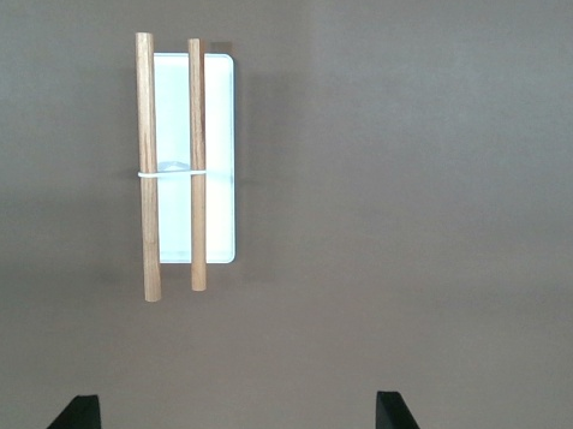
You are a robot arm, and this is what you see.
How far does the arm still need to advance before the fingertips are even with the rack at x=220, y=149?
Around 376 millimeters forward.

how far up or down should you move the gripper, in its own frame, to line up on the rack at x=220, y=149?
The gripper should go 117 millimeters up.

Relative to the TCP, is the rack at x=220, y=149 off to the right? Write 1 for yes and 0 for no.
0

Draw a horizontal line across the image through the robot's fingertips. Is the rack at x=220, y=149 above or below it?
In the image, the rack at x=220, y=149 is above the robot's fingertips.

